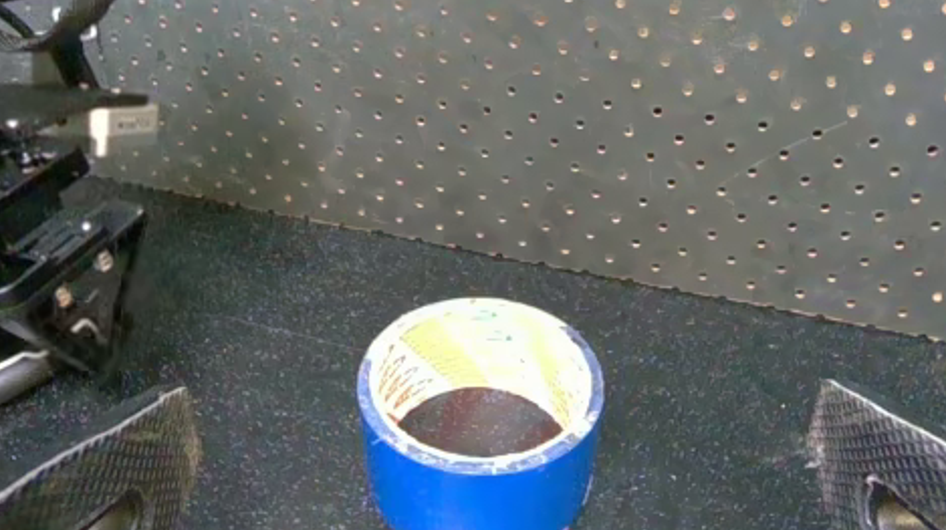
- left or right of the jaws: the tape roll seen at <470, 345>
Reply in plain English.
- To grasp the tape roll seen at <470, 345>, the jaws have to slide left.
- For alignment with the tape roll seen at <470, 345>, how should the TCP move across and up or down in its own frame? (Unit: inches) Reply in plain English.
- The alignment correction needed for the tape roll seen at <470, 345> in gripper coordinates is 0.7 in to the left and 5.1 in down.
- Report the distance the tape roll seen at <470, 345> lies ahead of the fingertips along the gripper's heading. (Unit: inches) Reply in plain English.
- To be level with the tape roll seen at <470, 345>, the gripper must still advance 6.1 in.
